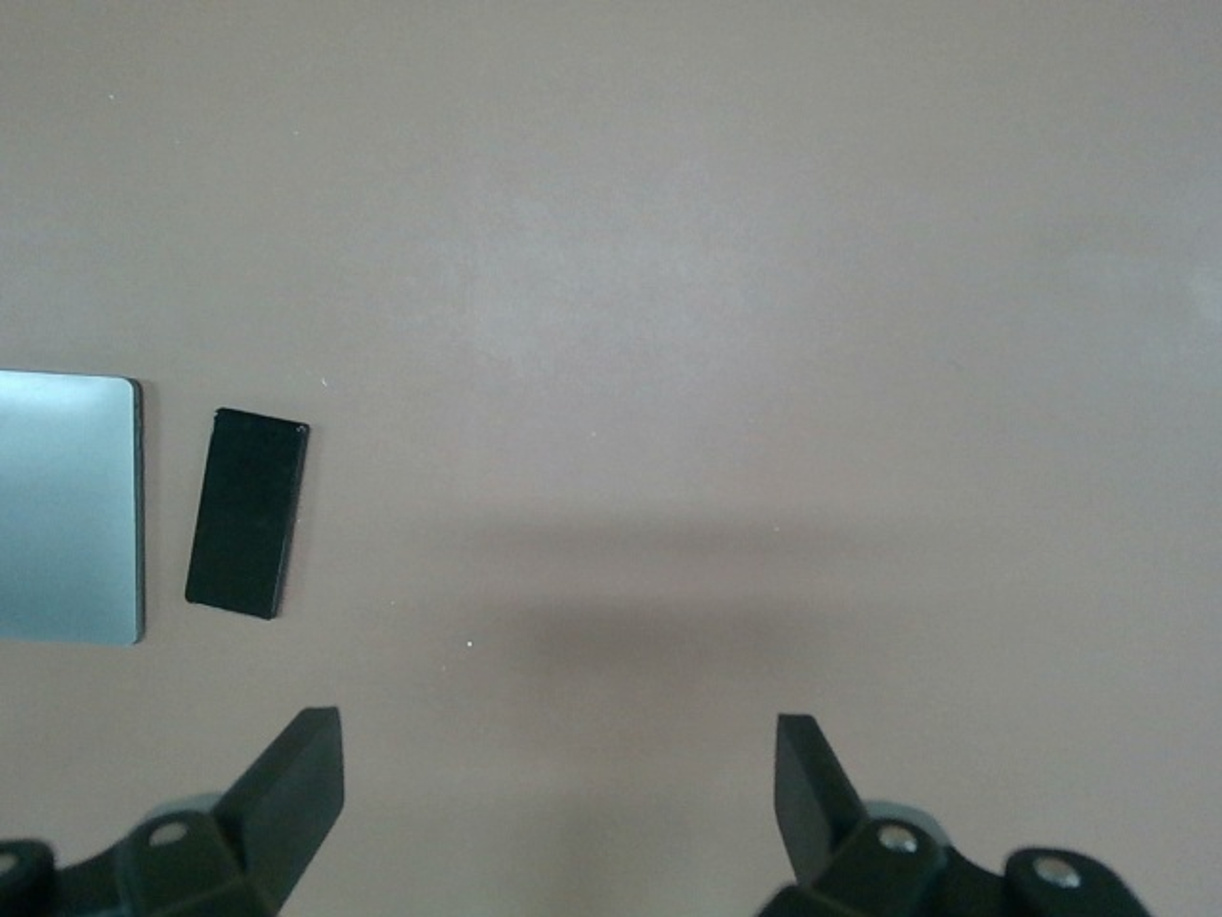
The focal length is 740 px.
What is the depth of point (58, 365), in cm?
57.1
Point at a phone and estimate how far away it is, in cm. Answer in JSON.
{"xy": [249, 514], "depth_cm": 57.1}
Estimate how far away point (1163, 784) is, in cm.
59.5
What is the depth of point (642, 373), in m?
0.566
